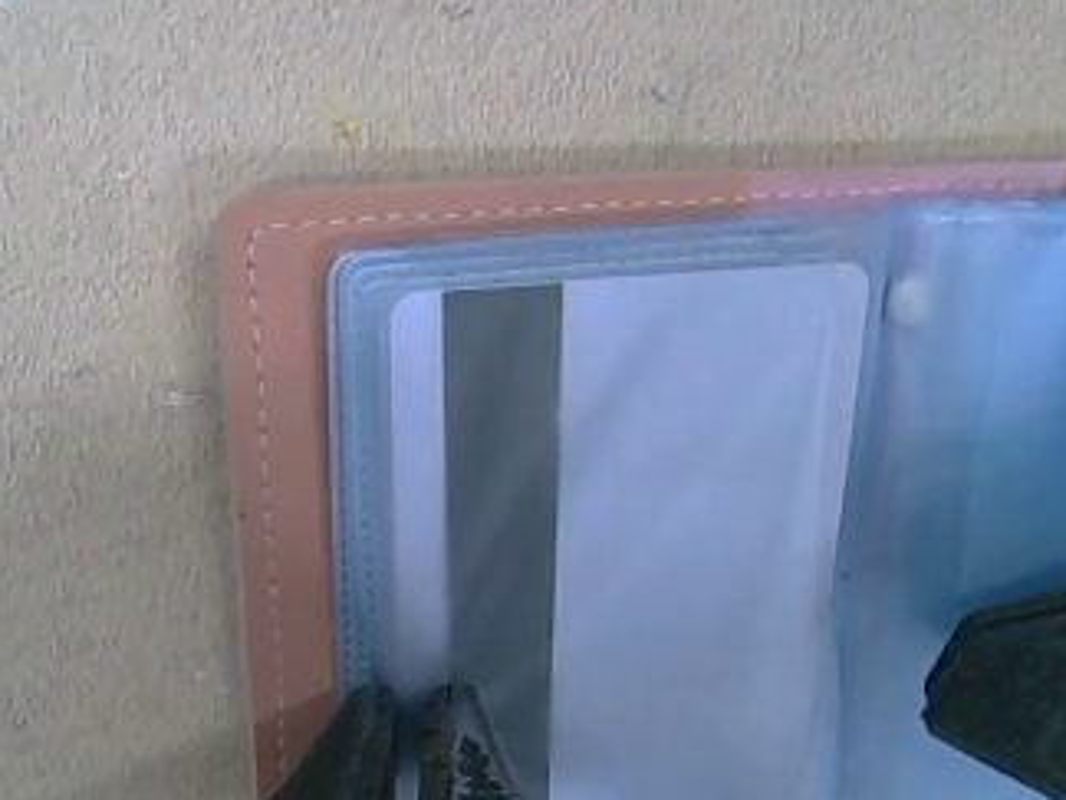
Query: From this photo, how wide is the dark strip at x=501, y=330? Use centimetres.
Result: 1.2 centimetres
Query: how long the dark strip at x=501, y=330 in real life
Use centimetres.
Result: 5.4 centimetres
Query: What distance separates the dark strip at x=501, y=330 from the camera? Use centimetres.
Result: 14.0 centimetres
